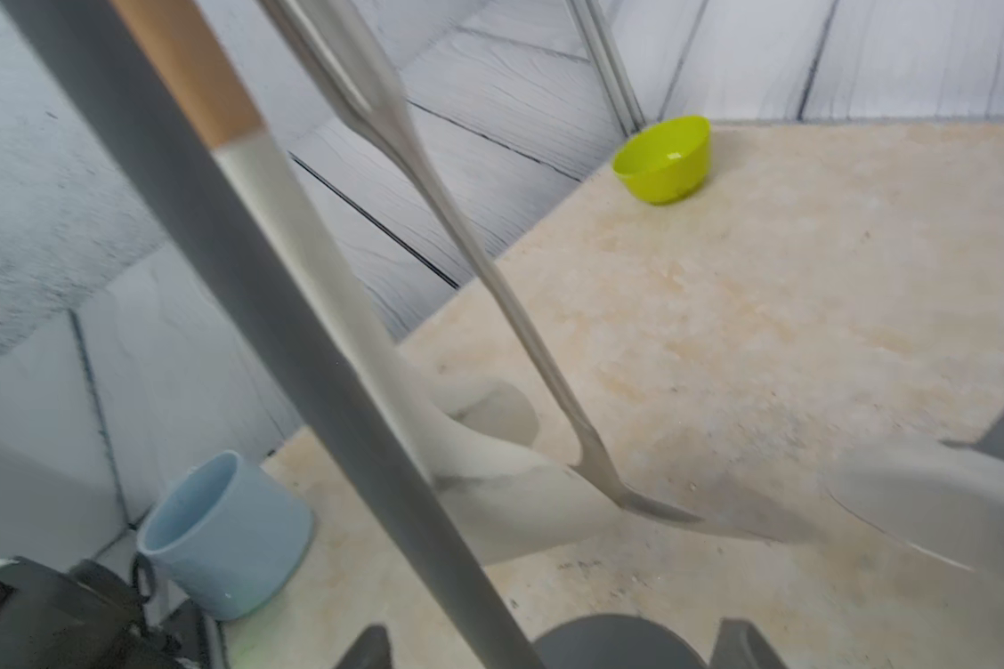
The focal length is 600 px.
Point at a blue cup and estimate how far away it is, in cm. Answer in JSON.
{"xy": [223, 538], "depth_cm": 44.2}
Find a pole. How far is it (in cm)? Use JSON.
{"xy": [270, 281], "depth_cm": 15.4}
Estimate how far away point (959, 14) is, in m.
0.50
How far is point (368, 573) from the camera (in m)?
0.44
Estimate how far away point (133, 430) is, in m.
0.62
